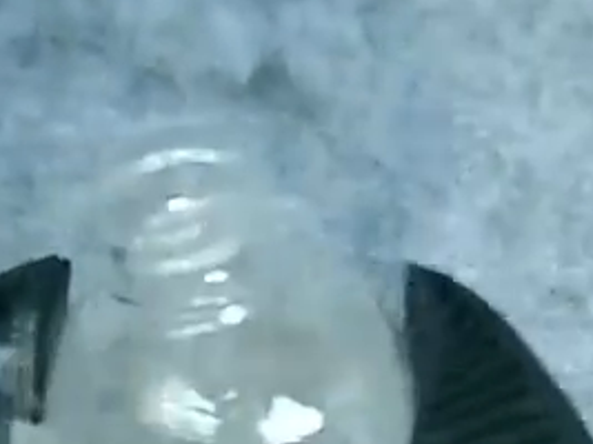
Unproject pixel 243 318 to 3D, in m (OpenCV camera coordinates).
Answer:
(-0.007, 0.012, 0.128)

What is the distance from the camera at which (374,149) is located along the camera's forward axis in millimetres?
120

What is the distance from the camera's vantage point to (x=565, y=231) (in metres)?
0.127

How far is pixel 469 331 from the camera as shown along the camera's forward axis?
11.2 cm

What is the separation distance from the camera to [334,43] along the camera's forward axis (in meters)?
0.112

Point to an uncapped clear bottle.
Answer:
[214, 405]

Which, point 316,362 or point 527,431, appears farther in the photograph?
point 316,362

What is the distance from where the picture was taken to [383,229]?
12.7 centimetres

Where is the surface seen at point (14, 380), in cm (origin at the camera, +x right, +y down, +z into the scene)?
(-2.9, 1.6, 10.4)

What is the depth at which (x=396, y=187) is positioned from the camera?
0.123 metres

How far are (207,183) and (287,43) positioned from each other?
21 millimetres

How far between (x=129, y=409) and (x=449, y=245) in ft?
0.153

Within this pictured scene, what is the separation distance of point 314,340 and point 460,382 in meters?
0.027

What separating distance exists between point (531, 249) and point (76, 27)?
0.062 metres

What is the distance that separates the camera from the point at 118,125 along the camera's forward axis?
0.388ft

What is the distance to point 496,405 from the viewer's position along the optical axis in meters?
0.101

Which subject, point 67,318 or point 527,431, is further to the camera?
point 67,318

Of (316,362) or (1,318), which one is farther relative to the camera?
(316,362)
